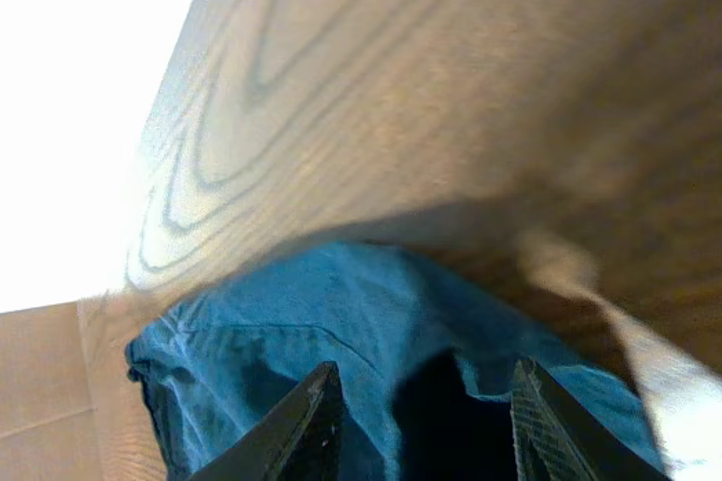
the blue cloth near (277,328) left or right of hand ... Left
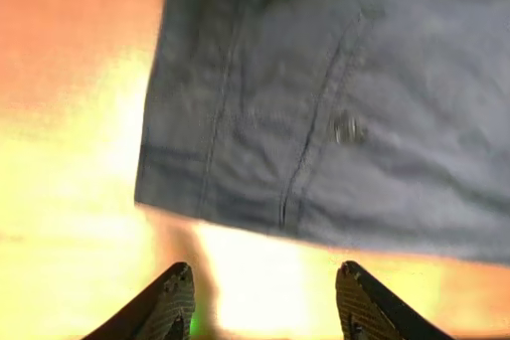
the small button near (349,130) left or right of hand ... Right
